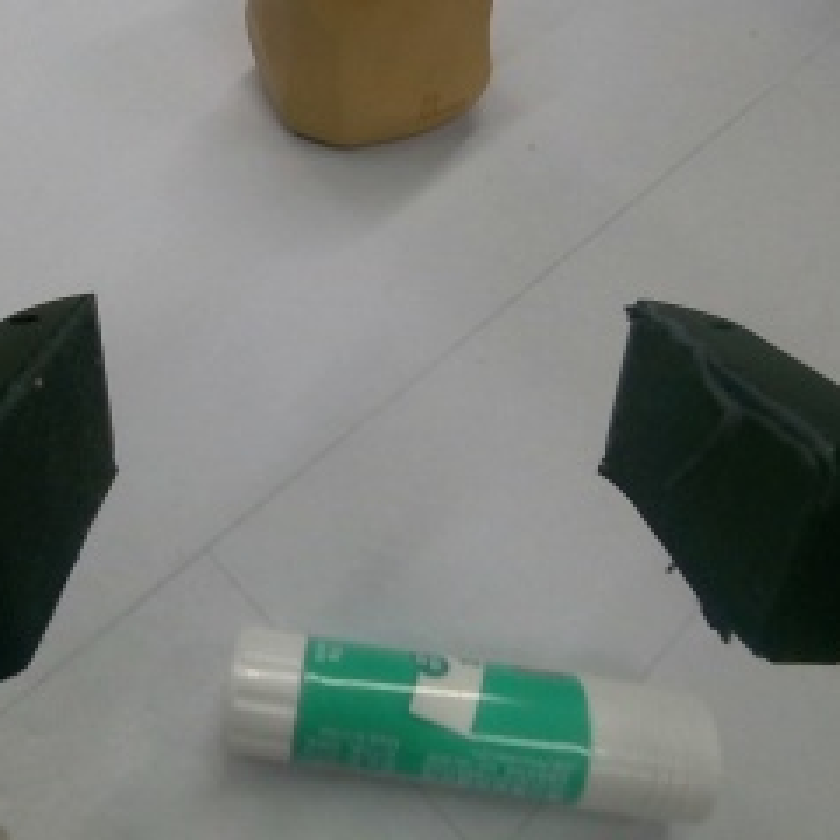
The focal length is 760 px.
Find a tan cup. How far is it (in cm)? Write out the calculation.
Location: (376, 64)
Edge pixels: (260, 73), (488, 73)
Size in the image = 488 - 260 = 228 px
Physical size ≈ 7.6 cm
Depth = focal length × physical size / size in the image = 760 × 7.6 / 228 = 25.3 cm
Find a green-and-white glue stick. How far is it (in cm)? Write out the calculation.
Location: (603, 743)
Edge pixels: (233, 688), (717, 762)
Size in the image = √((717 - 233)² + (762 - 688)²) = 490 px
Physical size ≈ 9.8 cm
Depth = focal length × physical size / size in the image = 760 × 9.8 / 490 = 15.2 cm
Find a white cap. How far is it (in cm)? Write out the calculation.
Location: (267, 652)
Edge pixels: (255, 757), (273, 632)
Size in the image = √((273 - 255)² + (757 - 632)²) = 126 px
Physical size ≈ 2.5 cm
Depth = focal length × physical size / size in the image = 760 × 2.5 / 126 = 15.1 cm
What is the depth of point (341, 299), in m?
0.230
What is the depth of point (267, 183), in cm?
25.4
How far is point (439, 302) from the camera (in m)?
0.231
